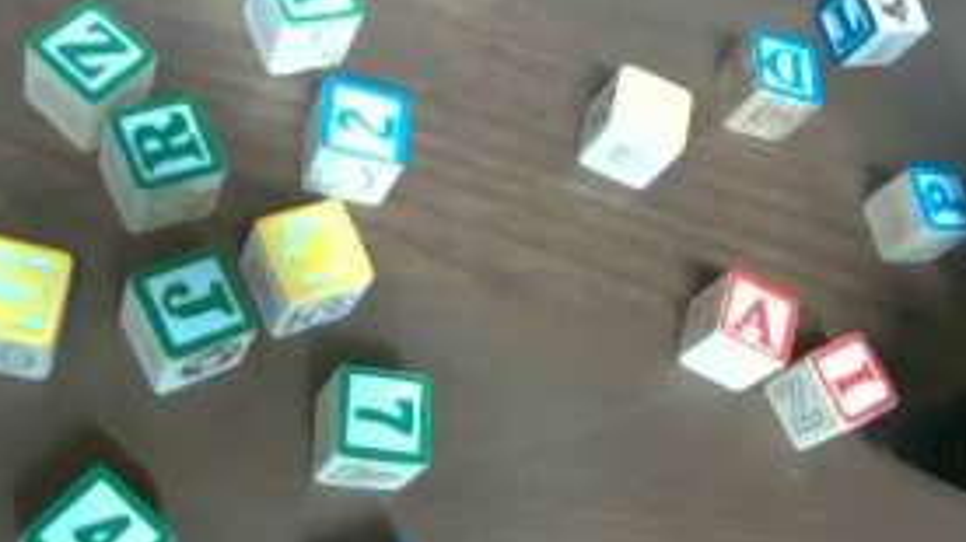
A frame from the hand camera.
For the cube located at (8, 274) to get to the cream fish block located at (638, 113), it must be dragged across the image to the right.
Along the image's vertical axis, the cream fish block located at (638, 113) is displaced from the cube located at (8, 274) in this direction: up.
